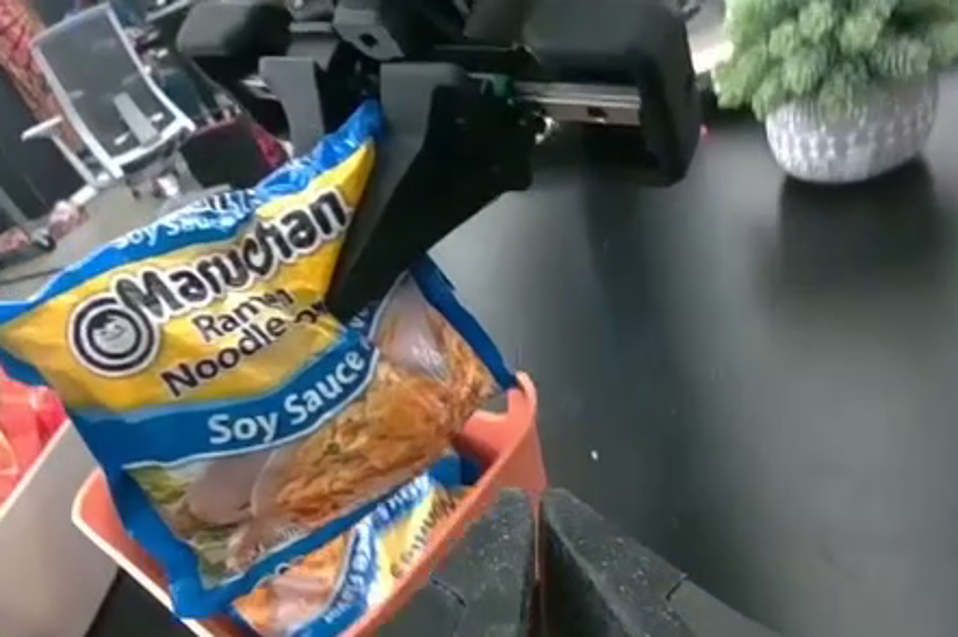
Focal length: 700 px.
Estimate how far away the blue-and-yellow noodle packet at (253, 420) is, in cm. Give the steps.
Actual size ≈ 12.5 cm
Opposite edges: (113, 494), (464, 310)
Apparent size = sqrt((464 - 113)^2 + (494 - 310)^2) = 396 px
Distance from the camera = focal length * actual size / apparent size = 700 * 12.5 / 396 = 22.1 cm
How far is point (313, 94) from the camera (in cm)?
23.3
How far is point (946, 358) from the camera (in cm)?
30.6
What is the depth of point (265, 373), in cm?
21.0
